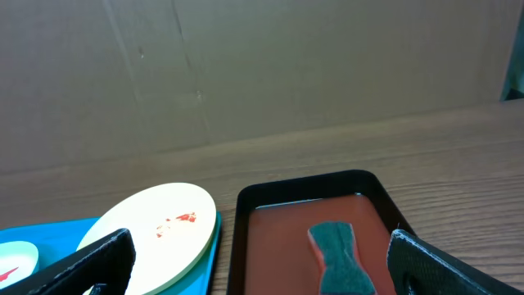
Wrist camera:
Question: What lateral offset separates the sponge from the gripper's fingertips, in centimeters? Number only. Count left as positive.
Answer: -7.7

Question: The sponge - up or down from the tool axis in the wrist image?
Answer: down

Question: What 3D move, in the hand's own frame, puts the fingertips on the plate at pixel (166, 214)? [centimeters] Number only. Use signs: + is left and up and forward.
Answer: [14.0, -18.4, 24.4]

